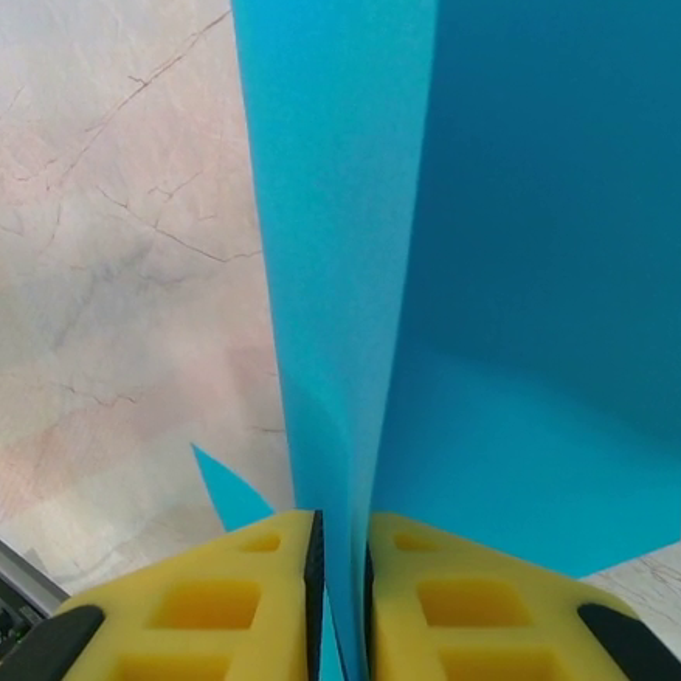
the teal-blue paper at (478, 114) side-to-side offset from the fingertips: 0.022 metres right.
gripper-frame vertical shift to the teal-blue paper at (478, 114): 0.058 metres up.
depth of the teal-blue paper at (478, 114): 0.097 metres.
